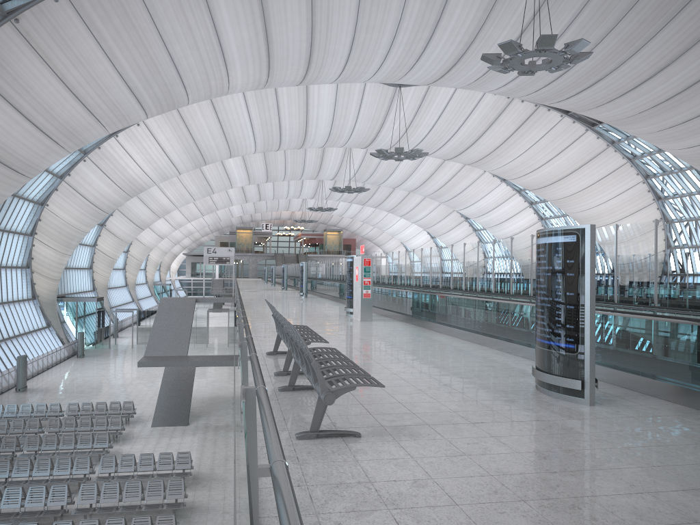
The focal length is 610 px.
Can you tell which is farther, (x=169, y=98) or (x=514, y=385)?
(x=169, y=98)

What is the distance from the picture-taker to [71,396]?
1188 inches

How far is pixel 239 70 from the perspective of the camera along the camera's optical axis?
28387 millimetres

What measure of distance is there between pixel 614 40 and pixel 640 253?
22798 millimetres

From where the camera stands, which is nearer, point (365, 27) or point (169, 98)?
point (365, 27)

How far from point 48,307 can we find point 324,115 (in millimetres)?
24547

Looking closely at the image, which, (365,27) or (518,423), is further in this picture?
(365,27)

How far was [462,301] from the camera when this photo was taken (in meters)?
12.8

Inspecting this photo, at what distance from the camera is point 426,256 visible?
20.1m

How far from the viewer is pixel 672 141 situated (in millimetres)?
35764

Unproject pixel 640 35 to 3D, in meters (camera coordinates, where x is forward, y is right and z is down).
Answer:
(27.97, 13.39, -10.45)

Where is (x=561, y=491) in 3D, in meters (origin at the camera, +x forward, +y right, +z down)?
(3.78, 1.32, 1.43)

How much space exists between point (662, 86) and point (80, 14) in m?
27.2

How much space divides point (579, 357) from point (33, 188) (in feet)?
126

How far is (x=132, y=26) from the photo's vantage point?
23506 millimetres

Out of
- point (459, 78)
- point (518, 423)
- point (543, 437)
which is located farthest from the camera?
point (459, 78)

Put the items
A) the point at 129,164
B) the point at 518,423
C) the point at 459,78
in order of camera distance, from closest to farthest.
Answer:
the point at 518,423 → the point at 459,78 → the point at 129,164

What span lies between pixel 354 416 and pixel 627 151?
153ft

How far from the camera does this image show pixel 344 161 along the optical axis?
2495 inches

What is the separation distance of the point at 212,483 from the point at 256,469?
18.1 m

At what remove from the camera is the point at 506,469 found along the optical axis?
4206 millimetres

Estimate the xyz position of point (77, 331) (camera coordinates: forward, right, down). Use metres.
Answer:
(48.42, -21.76, 5.54)

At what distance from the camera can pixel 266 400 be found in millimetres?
2155
